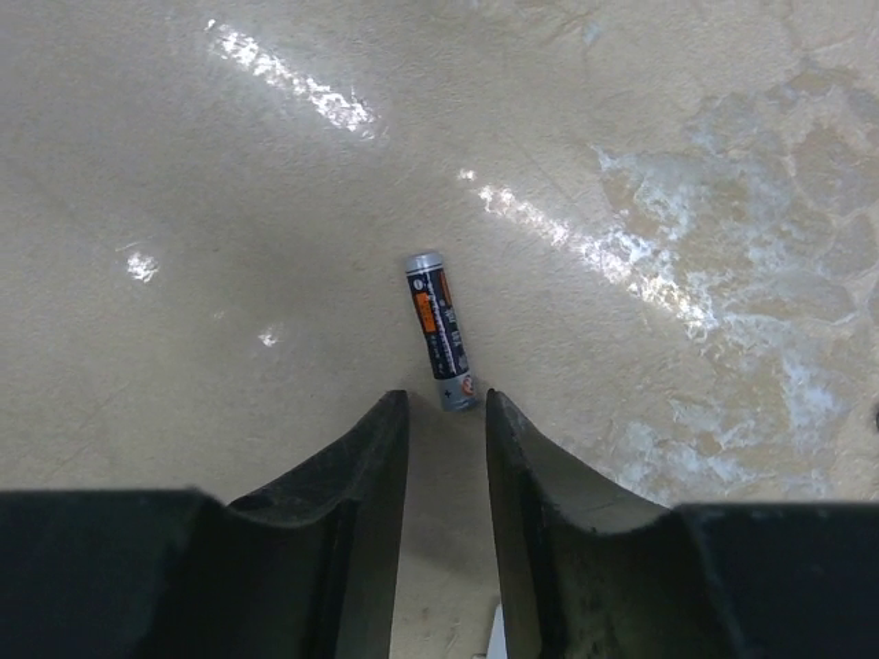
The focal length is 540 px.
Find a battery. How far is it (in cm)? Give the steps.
Location: (426, 273)
Endpoints: (421, 254), (460, 409)
Apparent span = √((460 − 421)² + (409 − 254)²) = 160 px
True span ≈ 4.3 cm
Depth = focal length × true span ÷ apparent span = 540 × 4.3 ÷ 160 = 14.5 cm
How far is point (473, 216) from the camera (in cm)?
14.3
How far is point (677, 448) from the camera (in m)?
0.158
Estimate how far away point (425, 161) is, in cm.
14.0
